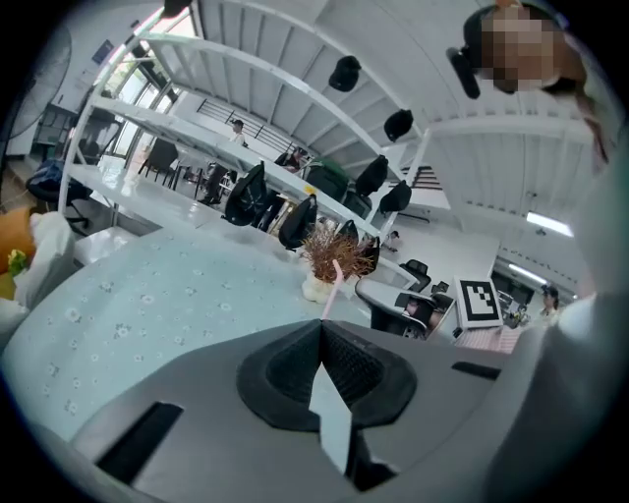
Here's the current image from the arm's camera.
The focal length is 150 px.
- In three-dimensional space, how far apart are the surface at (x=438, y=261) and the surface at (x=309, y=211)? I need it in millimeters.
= 4242
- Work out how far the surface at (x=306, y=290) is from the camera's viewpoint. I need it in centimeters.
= 46.7
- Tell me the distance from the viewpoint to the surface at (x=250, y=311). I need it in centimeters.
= 28.7
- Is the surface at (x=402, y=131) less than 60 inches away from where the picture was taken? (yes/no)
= yes
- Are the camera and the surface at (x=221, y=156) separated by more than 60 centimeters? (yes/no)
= yes
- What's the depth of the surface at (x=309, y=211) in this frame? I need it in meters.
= 0.646
